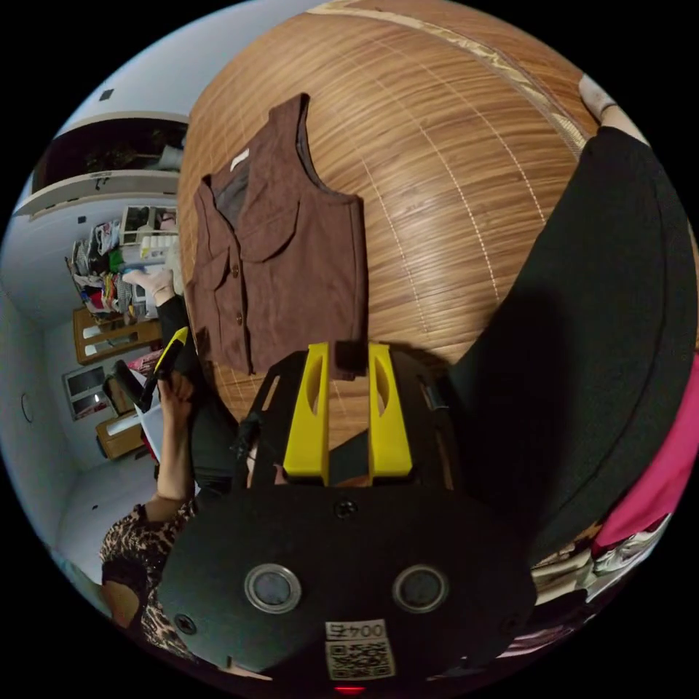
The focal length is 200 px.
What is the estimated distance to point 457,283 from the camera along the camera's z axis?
0.173m

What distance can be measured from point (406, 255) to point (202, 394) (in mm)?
631

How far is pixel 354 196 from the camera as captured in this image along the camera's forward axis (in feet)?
0.613

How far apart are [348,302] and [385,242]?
0.255ft

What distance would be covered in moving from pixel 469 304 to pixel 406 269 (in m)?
0.072

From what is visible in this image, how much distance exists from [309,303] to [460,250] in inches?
7.31

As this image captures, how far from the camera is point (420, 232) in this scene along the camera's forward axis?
0.571ft

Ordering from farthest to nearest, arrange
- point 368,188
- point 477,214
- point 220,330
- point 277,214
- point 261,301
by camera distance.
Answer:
1. point 220,330
2. point 261,301
3. point 277,214
4. point 368,188
5. point 477,214

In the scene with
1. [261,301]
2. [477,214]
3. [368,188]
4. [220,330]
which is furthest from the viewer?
[220,330]

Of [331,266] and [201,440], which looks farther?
[201,440]

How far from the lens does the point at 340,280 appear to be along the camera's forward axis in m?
0.221

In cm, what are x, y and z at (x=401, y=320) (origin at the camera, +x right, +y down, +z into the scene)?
(5.3, -3.7, 21.2)

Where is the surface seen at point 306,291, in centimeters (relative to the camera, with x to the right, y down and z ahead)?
(-5.8, -8.1, 25.0)

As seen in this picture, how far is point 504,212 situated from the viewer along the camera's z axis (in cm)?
12.7

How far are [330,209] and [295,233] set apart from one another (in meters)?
0.060

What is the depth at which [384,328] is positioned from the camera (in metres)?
0.224

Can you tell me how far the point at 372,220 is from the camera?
19.3 centimetres

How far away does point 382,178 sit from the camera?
0.560 ft

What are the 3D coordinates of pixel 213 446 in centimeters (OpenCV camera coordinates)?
(-38.4, 25.4, 45.3)

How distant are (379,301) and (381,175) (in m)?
0.144

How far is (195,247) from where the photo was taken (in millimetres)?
410

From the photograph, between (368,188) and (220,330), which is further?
(220,330)

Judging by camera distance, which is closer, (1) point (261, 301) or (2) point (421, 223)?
(2) point (421, 223)
